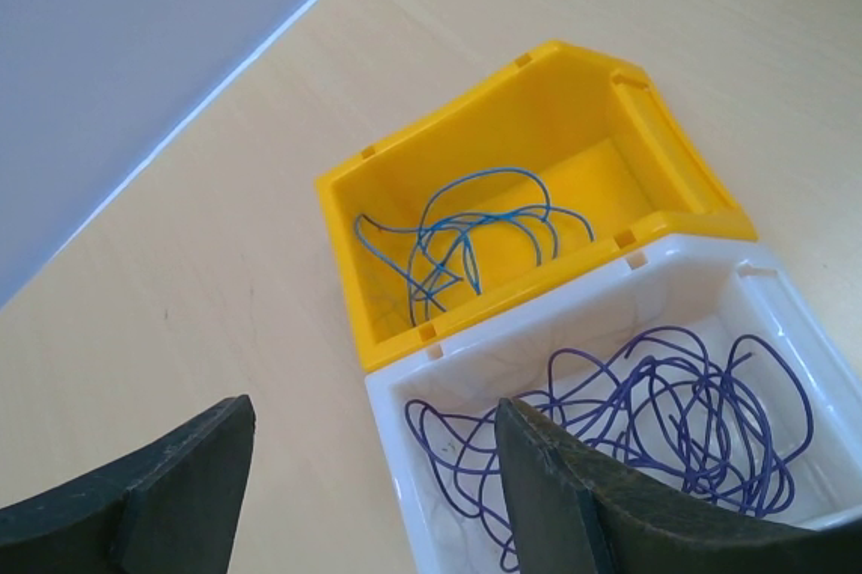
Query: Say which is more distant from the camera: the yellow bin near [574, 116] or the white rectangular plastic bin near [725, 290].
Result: The yellow bin
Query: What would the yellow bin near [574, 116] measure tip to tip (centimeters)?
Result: Roughly 17.7 cm
